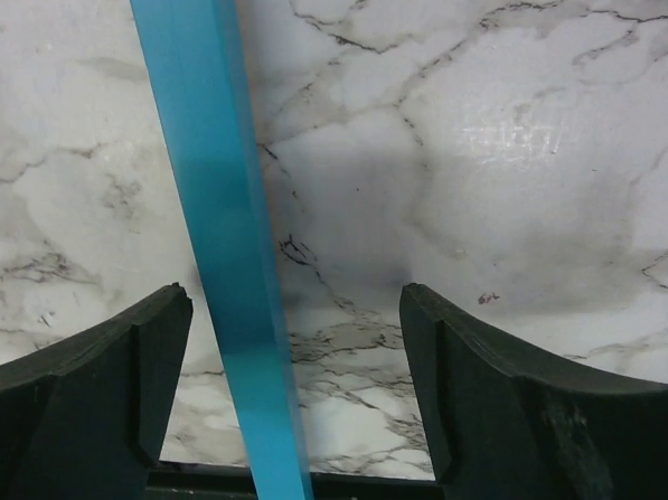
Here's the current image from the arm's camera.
How far forward must the end effector still travel before its fingertips come level with the blue-and-wood rail, in millimeters? Just the number.
=> 21
Is the blue-and-wood rail on the left or right of the gripper as seen in the photo?
=> left
